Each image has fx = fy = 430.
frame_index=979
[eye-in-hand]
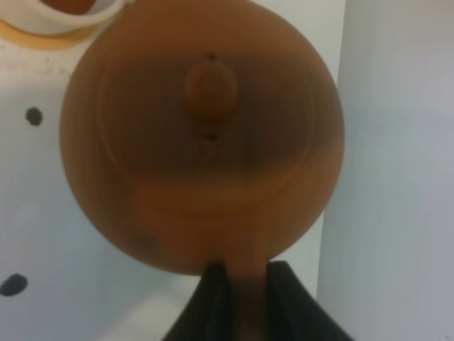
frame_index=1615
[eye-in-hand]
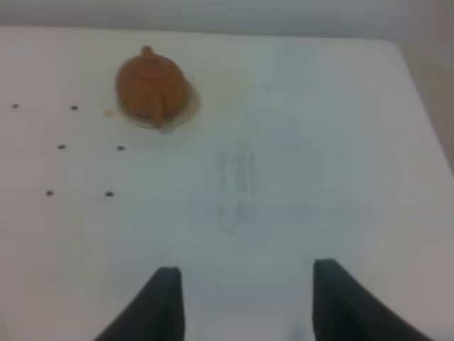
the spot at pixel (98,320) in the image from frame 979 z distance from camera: 241 millimeters
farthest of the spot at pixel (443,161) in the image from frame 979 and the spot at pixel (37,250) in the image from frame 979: the spot at pixel (443,161) in the image from frame 979
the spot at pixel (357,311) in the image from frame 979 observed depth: 416 millimeters
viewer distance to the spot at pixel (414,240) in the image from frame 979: 383 millimeters
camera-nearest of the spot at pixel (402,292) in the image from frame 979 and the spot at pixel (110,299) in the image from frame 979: the spot at pixel (110,299) in the image from frame 979
